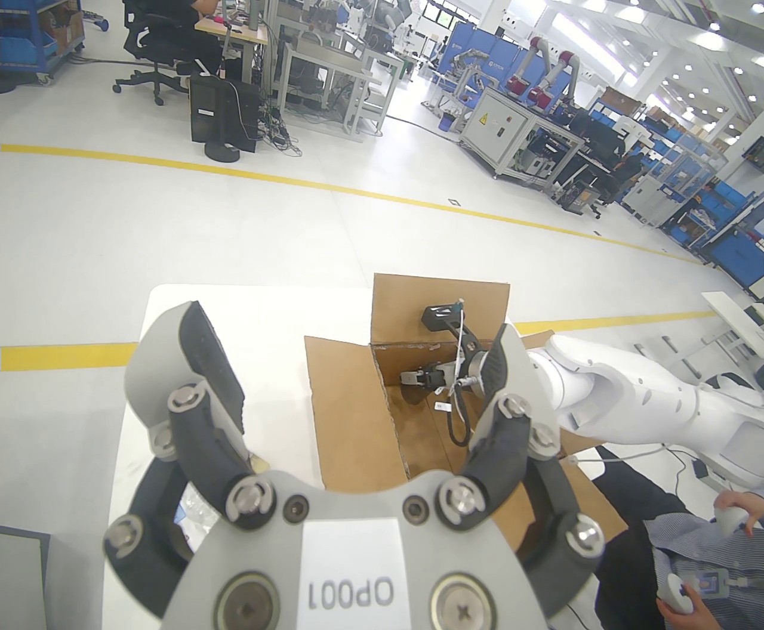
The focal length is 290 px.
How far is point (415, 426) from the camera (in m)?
0.57
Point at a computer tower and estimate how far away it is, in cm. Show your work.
Pixel: (224, 105)
Opposite edges: (191, 109), (258, 117)
Size in the image = sqrt((258 - 191)**2 + (117 - 109)**2) = 67 px
Real size ~ 47.2 cm
Distance = focal length * real size / size in the image = 290 * 47.2 / 67 = 204.3 cm
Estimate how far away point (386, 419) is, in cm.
39.2
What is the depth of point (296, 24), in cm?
263.1
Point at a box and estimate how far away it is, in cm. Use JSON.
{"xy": [375, 440], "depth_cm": 35.8}
